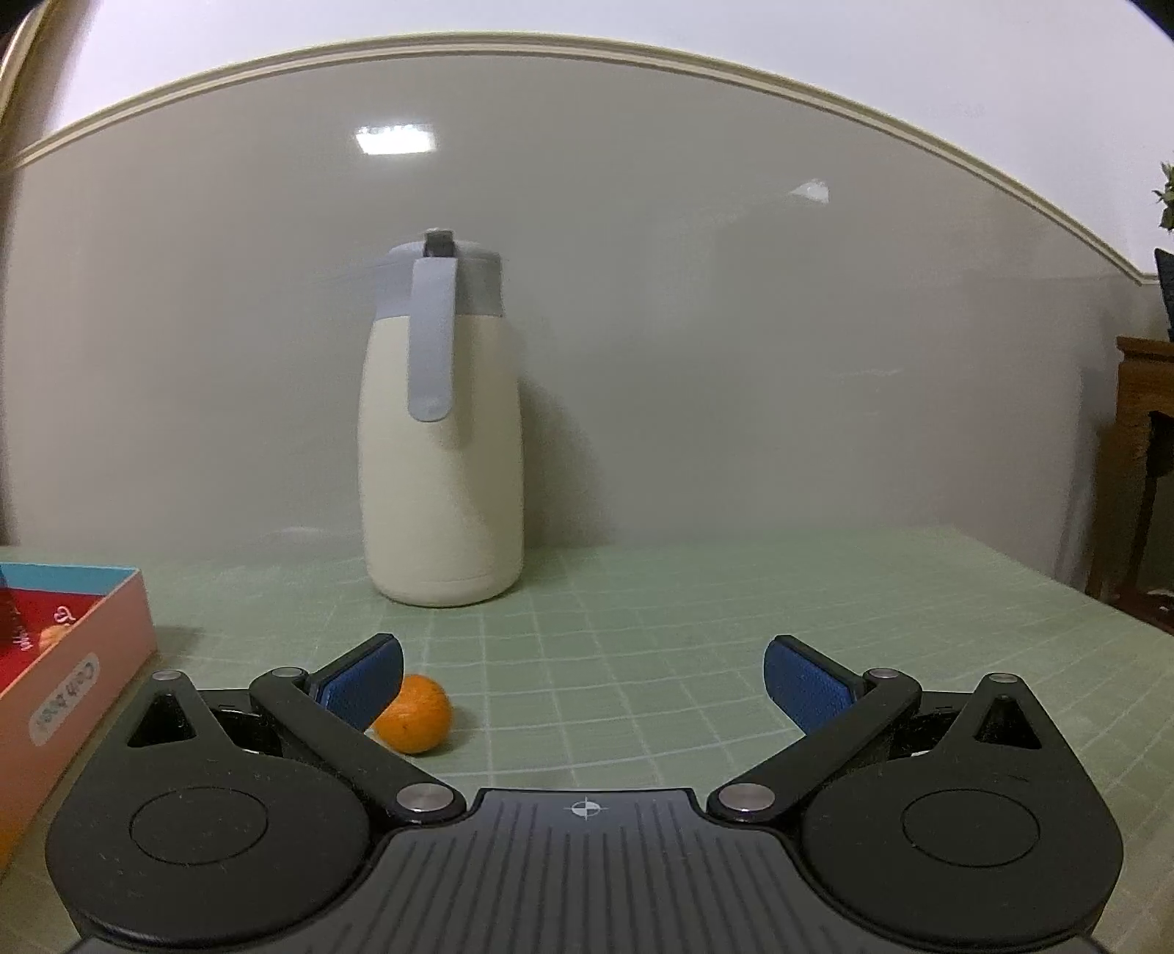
narrower than 30 centimetres, the white jug at <438, 405>? (yes/no) yes
